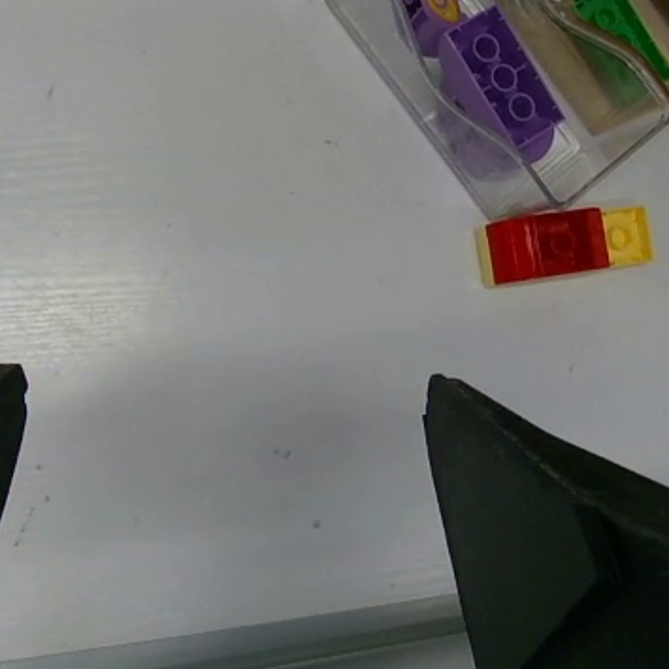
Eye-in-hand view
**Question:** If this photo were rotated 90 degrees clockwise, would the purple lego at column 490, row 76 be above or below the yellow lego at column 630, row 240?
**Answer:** above

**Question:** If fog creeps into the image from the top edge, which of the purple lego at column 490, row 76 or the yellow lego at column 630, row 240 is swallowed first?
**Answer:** the purple lego

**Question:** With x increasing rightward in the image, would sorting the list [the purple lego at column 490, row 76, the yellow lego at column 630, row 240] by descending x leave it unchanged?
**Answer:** no

